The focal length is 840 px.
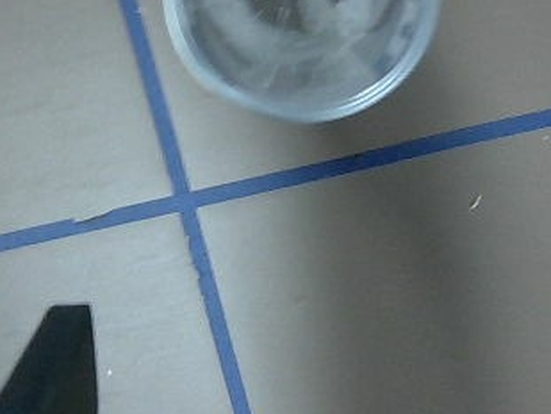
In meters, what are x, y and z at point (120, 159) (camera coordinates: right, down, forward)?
(-0.086, -0.026, 0.462)

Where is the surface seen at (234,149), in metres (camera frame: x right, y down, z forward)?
(-0.023, -0.032, 0.460)

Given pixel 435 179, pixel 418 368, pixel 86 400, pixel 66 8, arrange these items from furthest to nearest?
pixel 418 368, pixel 435 179, pixel 66 8, pixel 86 400

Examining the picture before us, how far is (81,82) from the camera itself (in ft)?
1.474

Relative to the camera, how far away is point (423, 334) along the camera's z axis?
494 mm

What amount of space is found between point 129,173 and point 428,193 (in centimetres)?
16.7

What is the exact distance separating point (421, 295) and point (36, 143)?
0.233 meters

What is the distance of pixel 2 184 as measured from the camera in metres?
0.467

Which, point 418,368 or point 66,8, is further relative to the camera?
point 418,368

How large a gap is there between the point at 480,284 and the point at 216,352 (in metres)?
0.157

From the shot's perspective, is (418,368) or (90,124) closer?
(90,124)

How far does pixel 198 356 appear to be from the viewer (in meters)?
0.498

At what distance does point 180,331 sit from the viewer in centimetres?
49.3

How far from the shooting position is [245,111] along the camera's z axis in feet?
1.491

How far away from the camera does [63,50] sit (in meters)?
0.444

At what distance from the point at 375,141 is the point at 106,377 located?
8.23 inches

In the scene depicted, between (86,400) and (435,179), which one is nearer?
(86,400)

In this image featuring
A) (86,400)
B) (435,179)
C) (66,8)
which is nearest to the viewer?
(86,400)

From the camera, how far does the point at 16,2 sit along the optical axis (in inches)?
17.18

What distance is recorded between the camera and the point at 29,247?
478 millimetres

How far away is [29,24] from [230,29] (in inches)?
4.24

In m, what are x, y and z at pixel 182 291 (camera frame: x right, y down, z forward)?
(-0.053, 0.048, 0.486)
